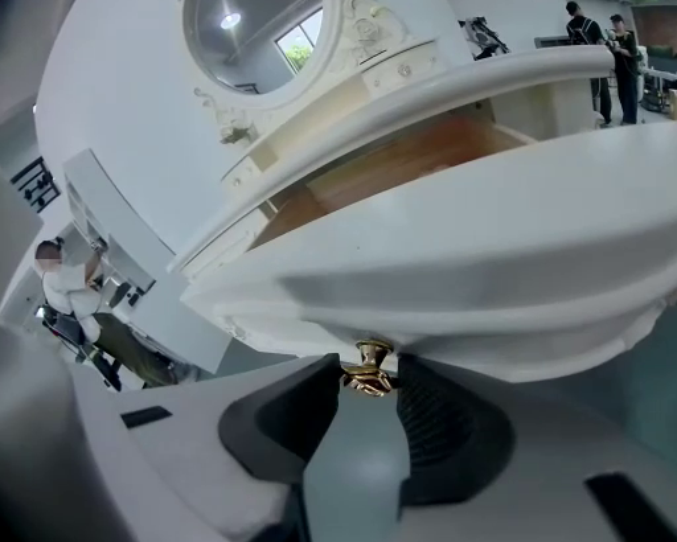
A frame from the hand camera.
Camera-to-little gold knob at pixel (370, 364) range?
Answer:
about 0.103 m
Identify the one closer to the camera: pixel (249, 102) or pixel (374, 132).
Answer:
pixel (374, 132)
For this photo, is pixel (417, 341) or pixel (216, 233) closer to the camera?
Answer:
pixel (417, 341)
what's the real distance the little gold knob at pixel (370, 364) to pixel (213, 349)
Answer:
about 1.812 m
Please tell me the depth of pixel (213, 349) as seen from the camera.
Answer:
about 1.468 m
Need to know the nearer one: pixel (195, 213) or pixel (271, 381).
Answer:
pixel (271, 381)
